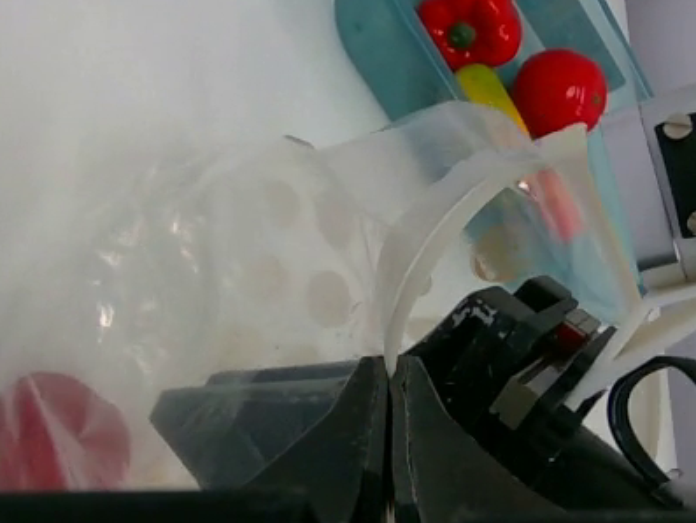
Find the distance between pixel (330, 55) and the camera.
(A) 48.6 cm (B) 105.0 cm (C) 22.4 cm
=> (A) 48.6 cm
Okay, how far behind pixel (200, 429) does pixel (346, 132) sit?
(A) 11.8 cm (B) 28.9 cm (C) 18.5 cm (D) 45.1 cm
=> (B) 28.9 cm
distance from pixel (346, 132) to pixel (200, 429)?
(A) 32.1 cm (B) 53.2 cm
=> (A) 32.1 cm
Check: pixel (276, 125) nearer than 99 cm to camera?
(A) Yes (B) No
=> (A) Yes
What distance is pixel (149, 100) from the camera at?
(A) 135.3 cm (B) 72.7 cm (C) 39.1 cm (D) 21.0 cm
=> (C) 39.1 cm
